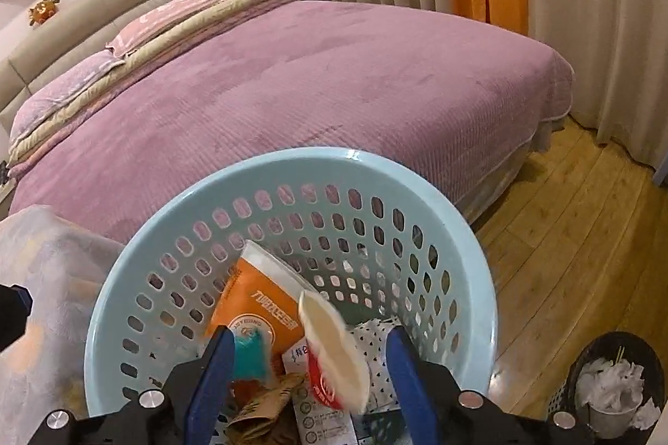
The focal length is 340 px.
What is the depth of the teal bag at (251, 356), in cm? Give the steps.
Real span: about 4.5 cm
Edge pixels: (250, 381), (253, 329)
Span in pixels = sqrt((253 - 250)^2 + (381 - 329)^2) = 52 px
Distance = focal length * real span / span in pixels = 340 * 4.5 / 52 = 29.4 cm
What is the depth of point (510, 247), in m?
0.900
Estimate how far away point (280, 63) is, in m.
0.834
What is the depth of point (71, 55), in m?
1.336
